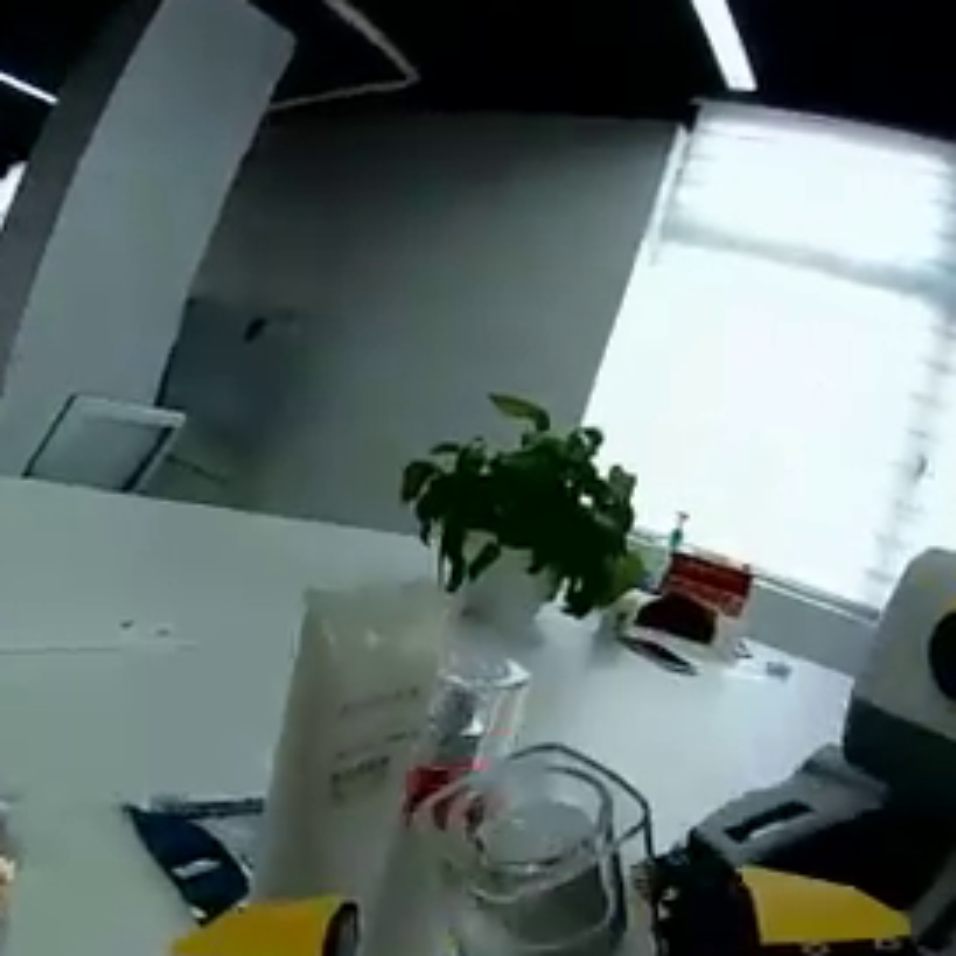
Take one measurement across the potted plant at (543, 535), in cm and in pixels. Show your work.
Real size ≈ 33.1 cm
Edges: (467, 441), (604, 610)
Size in the image = √((604 − 467)² + (610 − 441)²) = 218 px
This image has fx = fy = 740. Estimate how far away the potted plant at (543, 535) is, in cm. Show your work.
Depth = focal length × real size / size in the image = 740 × 33.1 / 218 = 112.4 cm
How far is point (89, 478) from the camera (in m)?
1.193
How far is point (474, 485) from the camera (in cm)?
107.0
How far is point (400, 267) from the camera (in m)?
2.932
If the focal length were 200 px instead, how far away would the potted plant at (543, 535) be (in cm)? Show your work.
Depth = focal length × real size / size in the image = 200 × 33.1 / 218 = 30.4 cm
